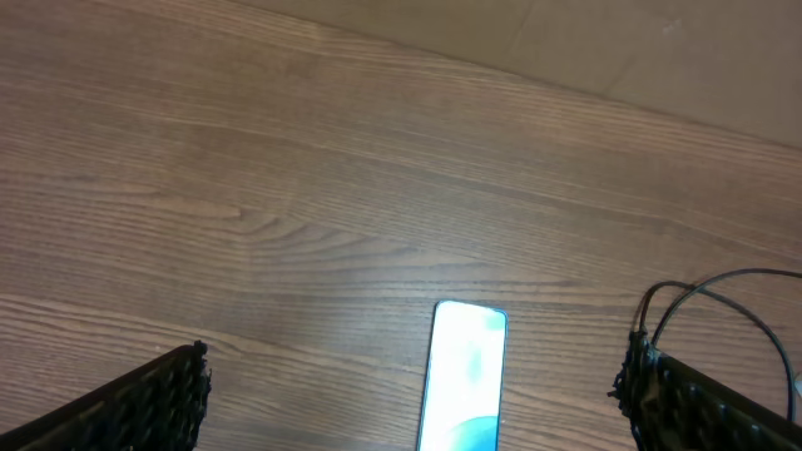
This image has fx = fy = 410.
[request] How far must the end effector travel sideways and vertically to aim directly at the phone at [460, 412]? Report lengths in cm. Positive means right and down.
[reply] [5.6, 25.9]
[request] what depth is the phone at [460, 412] at
Report lengths in cm.
[reply] 38.9
